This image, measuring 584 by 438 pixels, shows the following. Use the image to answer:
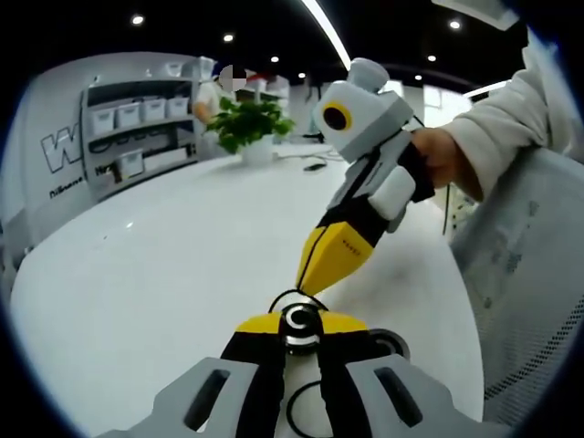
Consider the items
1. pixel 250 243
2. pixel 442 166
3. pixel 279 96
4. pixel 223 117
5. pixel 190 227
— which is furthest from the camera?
pixel 279 96

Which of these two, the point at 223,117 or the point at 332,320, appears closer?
the point at 332,320

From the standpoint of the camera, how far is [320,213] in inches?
12.53

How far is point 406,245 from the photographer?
22.5 centimetres

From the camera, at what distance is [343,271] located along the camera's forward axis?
0.114m

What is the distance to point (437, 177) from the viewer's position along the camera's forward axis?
5.96 inches

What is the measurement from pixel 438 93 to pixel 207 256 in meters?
6.092

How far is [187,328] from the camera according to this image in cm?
12.5

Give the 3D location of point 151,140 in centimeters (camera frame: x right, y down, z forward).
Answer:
(-196.7, -111.8, 186.7)

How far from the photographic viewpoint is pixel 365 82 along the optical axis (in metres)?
0.125

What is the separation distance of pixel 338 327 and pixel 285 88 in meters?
5.112

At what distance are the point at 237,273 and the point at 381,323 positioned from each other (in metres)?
0.147

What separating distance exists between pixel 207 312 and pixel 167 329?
0.139 ft

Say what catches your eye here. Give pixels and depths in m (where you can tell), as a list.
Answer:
- metal wheel (300, 322): 0.119 m
- thin black rubber ring (281, 300)

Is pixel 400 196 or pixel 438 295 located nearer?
pixel 400 196

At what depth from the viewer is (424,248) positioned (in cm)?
21.4

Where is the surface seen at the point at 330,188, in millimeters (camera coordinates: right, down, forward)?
(76, -81, 439)

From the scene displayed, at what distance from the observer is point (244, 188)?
471mm
